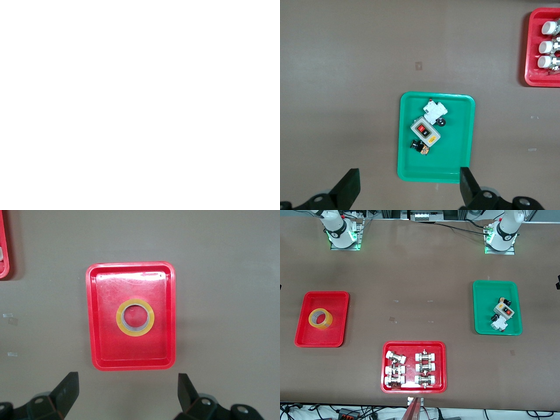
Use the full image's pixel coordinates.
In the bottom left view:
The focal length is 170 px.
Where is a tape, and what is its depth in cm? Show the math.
Location: (151, 318)
Opposite edges: (116, 317), (154, 317)
Size in pixels = 154 - 116 = 38 px
True size ~ 11.0 cm
Depth = focal length * true size / size in pixels = 170 * 11.0 / 38 = 49.2 cm
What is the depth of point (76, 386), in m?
0.15
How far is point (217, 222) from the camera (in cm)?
50.5
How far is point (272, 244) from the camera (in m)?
0.51
